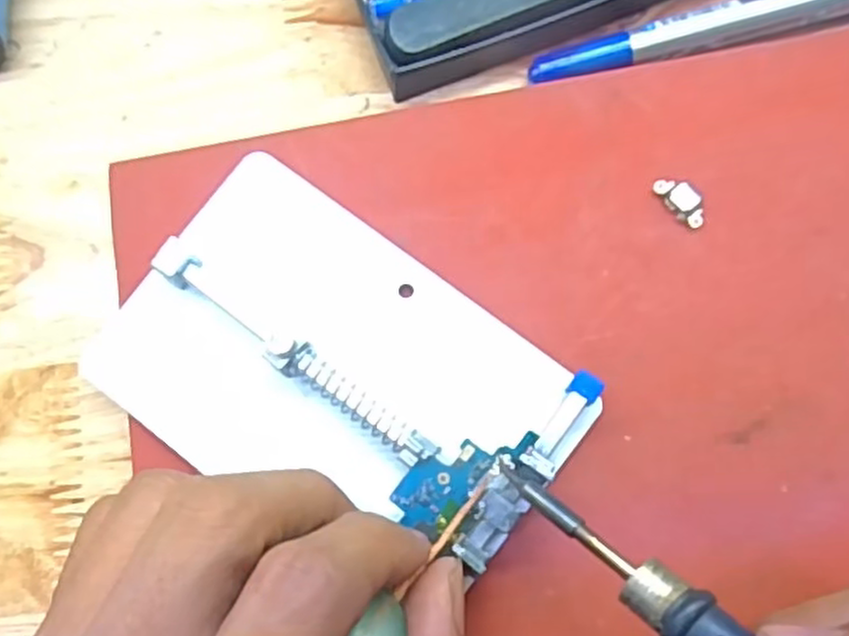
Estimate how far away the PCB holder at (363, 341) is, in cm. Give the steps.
Endpoints: (211, 196), (541, 434)
True size: about 10.6 cm
Apparent size = sqrt((541 - 211)^2 + (434 - 196)^2) = 407 px
Focal length: about 720 px
Depth = focal length * true size / apparent size = 720 * 10.6 / 407 = 18.8 cm
